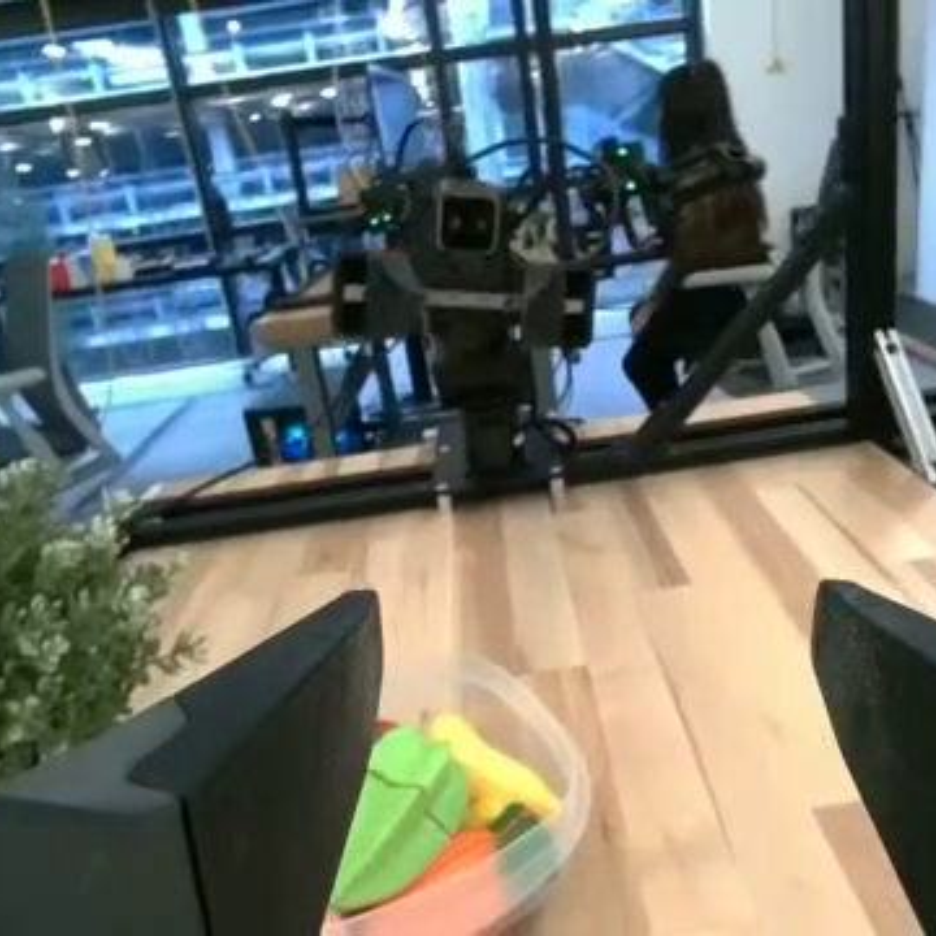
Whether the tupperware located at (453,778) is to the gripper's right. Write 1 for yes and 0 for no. 0
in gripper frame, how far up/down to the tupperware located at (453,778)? Down 192 millimetres.
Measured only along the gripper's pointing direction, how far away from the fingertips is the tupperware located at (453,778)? 201 millimetres.
